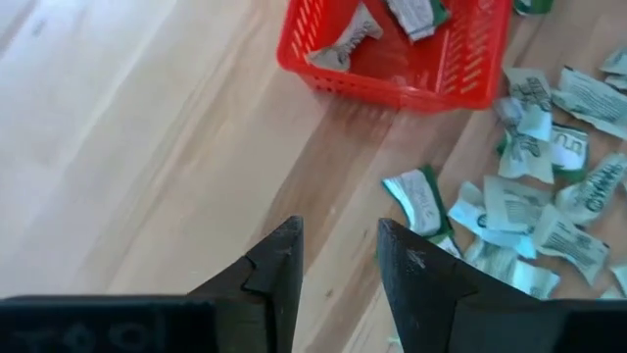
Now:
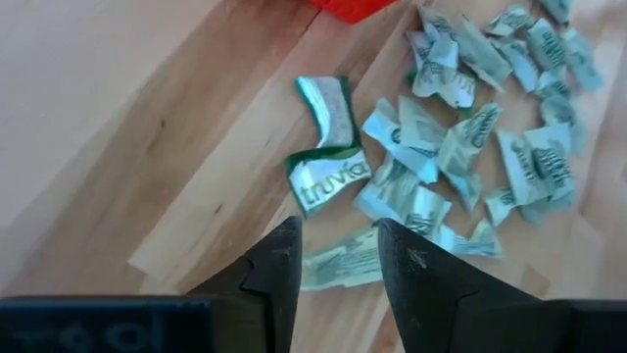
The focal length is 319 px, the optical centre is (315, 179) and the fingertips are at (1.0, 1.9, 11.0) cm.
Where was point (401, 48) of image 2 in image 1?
[487, 121]
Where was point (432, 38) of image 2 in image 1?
[519, 112]
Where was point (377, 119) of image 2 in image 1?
[461, 207]
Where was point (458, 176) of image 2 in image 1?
[563, 250]
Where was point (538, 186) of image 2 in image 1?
out of view
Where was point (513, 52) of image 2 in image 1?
out of view
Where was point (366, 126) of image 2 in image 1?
[452, 213]
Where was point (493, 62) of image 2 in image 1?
[615, 106]
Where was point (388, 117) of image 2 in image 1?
[471, 204]
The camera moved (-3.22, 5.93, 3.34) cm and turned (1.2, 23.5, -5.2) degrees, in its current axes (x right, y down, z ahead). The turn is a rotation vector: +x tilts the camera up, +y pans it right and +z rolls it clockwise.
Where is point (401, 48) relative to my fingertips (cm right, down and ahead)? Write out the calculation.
In image 1: (487, 121)
Lens distortion: small
Corrected for the turn = (487, 121) rotated by (-1.2, -23.5, 5.2) degrees = (345, 143)
Shift in y = 143 − 48 = 95 px
Pixels from centre = 143 − 179 = -36 px
Depth = (focal length × move down − pixels from centre × move ahead) / shift = (319 × 5.93 − (-36) × 3.34) / 95 = (1891.67 − (-120.24)) / 95 = 2011.91 / 95 = 21.2 cm
Right of the camera = (x − centre x) × depth / focal length = (401 − 315) × 21.2 / 319 = 5.7 cm
Down from the camera = (y − centre y) × depth / focal length = (48 − 179) × 21.2 / 319 = -8.7 cm
From the fingertips = (right, down, depth) − fingertips = (5.7, -8.7, 21.2) − (1.0, 1.9, 11.0) = (4.7, -10.6, 10.2) cm
Between the fingers? no
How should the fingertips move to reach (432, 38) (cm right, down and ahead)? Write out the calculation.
In image 1: (519, 112)
Lens distortion: small
Corrected for the turn = (519, 112) rotated by (-1.2, -23.5, 5.2) degrees = (370, 139)
Shift in y = 139 − 38 = 101 px
Pixels from centre = 139 − 179 = -40 px
Depth = (focal length × move down − pixels from centre × move ahead) / shift = (319 × 5.93 − (-40) × 3.34) / 101 = (1891.67 − (-133.6)) / 101 = 2025.27 / 101 = 20.1 cm
Right of the camera = (x − centre x) × depth / focal length = (432 − 315) × 20.1 / 319 = 7.4 cm
Down from the camera = (y − centre y) × depth / focal length = (38 − 179) × 20.1 / 319 = -8.9 cm
From the fingertips = (right, down, depth) − fingertips = (7.4, -8.9, 20.1) − (1.0, 1.9, 11.0) = (6.4, -10.8, 9.1) cm
Between the fingers? no
